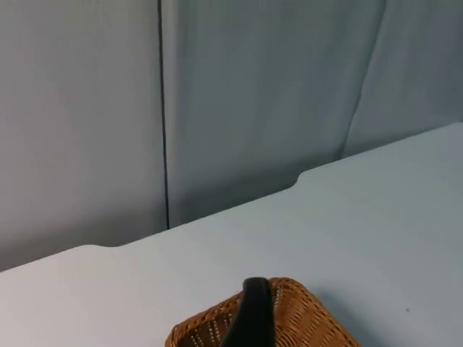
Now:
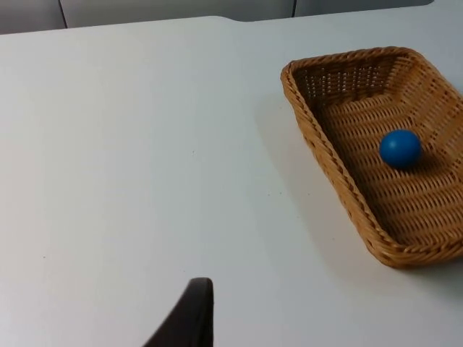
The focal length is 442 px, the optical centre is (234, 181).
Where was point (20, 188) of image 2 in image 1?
out of view
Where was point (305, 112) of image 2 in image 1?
out of view
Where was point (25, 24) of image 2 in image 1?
out of view
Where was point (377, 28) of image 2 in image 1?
[250, 227]
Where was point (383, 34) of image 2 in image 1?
[257, 233]
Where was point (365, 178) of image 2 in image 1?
out of view
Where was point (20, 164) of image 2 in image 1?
out of view
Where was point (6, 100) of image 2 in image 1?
out of view
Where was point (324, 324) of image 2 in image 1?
out of view
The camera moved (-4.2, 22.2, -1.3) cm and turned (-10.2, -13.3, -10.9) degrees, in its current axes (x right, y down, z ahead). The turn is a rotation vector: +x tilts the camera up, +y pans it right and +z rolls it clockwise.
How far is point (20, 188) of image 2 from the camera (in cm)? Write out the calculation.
Match in image 1: out of view, so can't triangulate
Estimated depth: about 50.1 cm
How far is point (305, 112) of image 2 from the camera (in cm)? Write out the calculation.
Match in image 1: out of view, so can't triangulate
Estimated depth: about 50.6 cm
